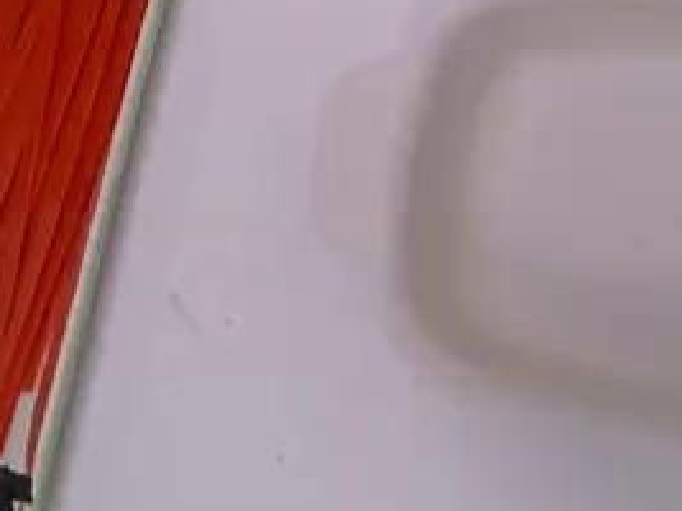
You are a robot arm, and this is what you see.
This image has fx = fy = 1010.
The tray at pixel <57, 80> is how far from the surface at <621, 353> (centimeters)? The distance is about 22.5 cm.
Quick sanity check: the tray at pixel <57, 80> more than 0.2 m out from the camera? Yes.
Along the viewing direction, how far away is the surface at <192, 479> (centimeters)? Around 35.8 cm.
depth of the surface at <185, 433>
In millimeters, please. 361 mm or so.
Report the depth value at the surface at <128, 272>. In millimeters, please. The camera is 374 mm from the surface at <128, 272>.
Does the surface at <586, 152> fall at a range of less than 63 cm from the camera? Yes.
